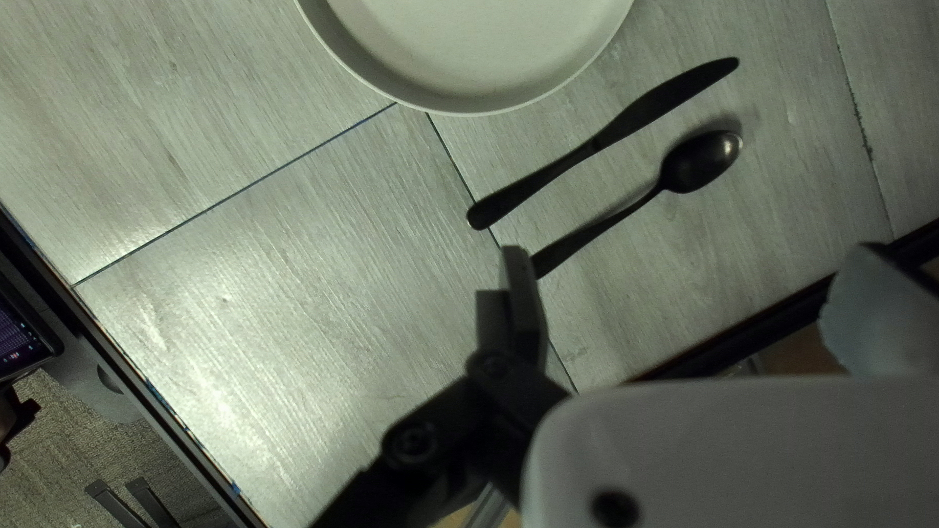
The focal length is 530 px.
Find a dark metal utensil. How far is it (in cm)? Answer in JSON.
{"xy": [682, 87], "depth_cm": 40.6}
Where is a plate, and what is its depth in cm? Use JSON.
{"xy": [464, 57], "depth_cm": 38.3}
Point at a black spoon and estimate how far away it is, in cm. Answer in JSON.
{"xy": [702, 156], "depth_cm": 40.2}
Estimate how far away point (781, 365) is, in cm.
48.2
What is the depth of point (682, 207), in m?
0.434
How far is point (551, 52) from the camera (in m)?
0.387
